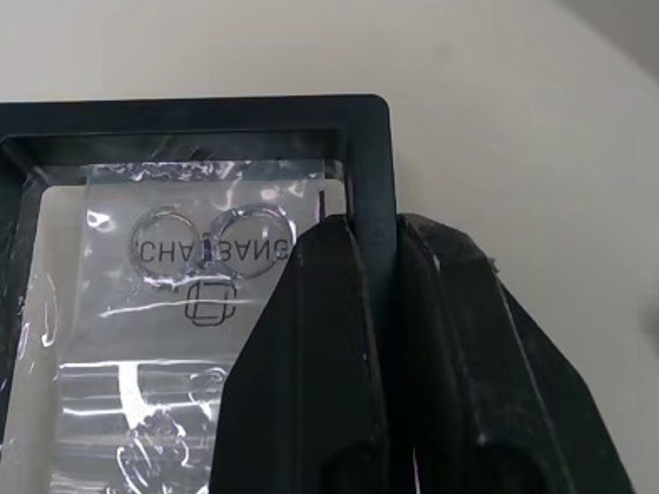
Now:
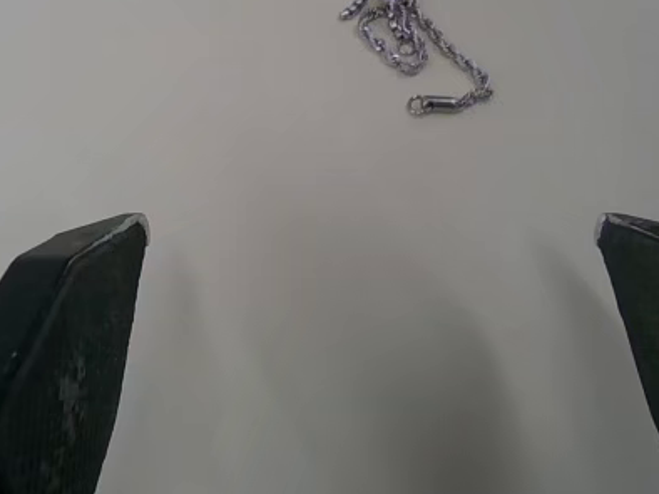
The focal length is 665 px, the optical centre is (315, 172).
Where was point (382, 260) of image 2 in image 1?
out of view
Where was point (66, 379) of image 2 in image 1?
on the gripper
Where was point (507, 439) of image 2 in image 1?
out of view
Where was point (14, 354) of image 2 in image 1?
on the gripper
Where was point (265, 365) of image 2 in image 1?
out of view
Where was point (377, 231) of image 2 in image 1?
out of view
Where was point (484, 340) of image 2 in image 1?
out of view
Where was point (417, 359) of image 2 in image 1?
out of view
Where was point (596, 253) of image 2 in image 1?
out of view
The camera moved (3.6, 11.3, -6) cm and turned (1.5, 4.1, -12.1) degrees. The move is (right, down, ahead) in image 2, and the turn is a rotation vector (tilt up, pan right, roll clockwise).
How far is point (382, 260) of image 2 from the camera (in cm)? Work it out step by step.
Match in image 1: out of view, so can't triangulate
Depth: about 13.7 cm
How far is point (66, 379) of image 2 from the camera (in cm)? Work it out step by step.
Match in image 1: it moves with the camera, so can't triangulate
Depth: about 6.8 cm
